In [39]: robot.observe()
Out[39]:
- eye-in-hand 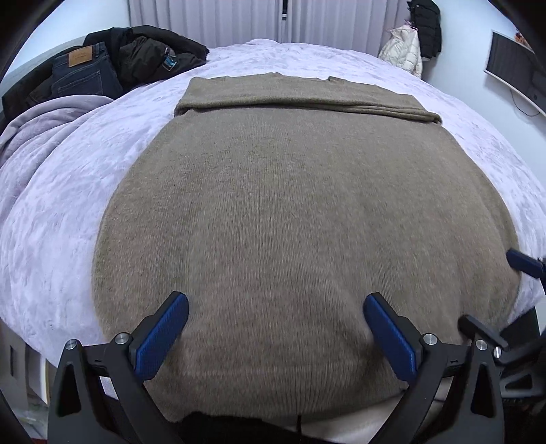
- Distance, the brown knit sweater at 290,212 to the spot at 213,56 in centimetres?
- 107.9 centimetres
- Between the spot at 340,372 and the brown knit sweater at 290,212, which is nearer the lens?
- The spot at 340,372
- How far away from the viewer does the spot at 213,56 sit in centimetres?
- 72.3 centimetres
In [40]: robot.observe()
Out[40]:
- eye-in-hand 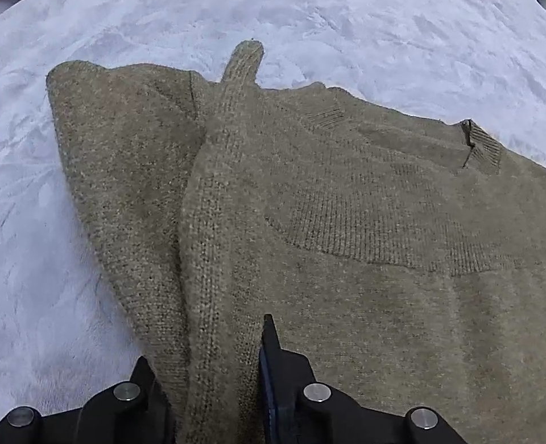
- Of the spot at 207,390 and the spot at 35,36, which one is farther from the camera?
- The spot at 35,36
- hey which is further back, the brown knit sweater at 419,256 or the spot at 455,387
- The brown knit sweater at 419,256
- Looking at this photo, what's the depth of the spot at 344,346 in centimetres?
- 15.0 centimetres
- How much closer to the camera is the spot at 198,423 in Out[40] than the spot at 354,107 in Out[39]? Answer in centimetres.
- 16.0 centimetres
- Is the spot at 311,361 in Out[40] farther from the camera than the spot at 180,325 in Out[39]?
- Yes
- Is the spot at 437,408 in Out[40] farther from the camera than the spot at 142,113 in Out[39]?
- No
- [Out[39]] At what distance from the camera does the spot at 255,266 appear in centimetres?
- 10.9 centimetres
